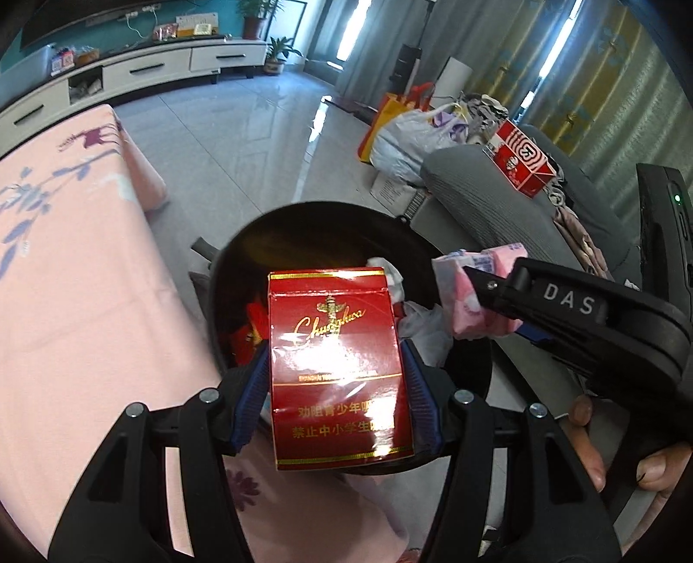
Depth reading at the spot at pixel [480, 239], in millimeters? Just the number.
534

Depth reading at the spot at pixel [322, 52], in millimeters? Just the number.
1946

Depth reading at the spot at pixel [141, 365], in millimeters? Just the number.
116

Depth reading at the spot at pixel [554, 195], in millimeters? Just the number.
732

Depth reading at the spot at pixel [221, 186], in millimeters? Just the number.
804

